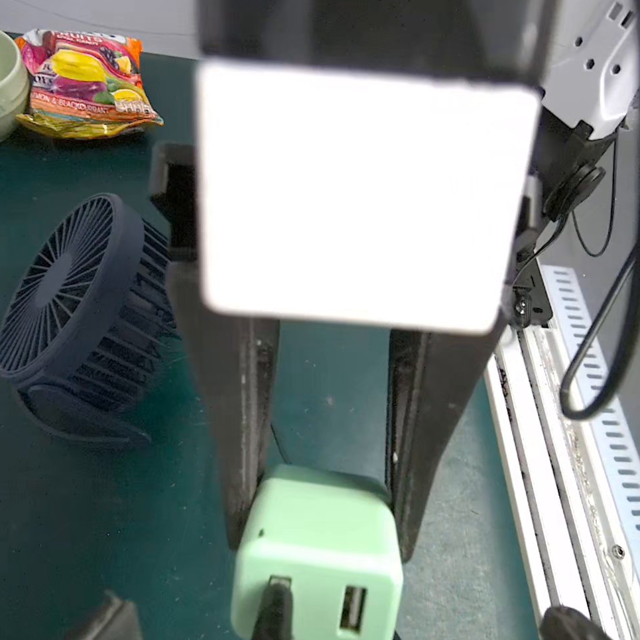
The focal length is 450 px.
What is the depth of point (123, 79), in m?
0.448
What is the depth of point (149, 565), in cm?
29.5
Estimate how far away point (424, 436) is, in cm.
12.0
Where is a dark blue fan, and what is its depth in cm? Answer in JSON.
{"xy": [81, 314], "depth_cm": 25.1}
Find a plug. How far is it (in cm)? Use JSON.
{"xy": [316, 562], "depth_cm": 10.5}
